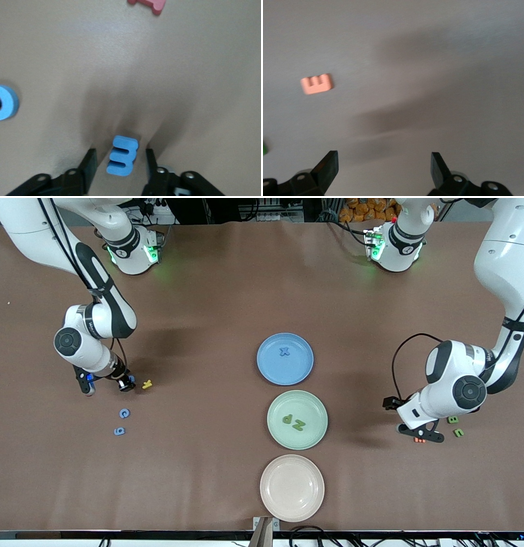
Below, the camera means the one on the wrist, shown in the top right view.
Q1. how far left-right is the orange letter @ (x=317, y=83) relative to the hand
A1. left 8.3 cm

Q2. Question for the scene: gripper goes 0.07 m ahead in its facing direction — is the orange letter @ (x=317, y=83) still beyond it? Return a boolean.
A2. false

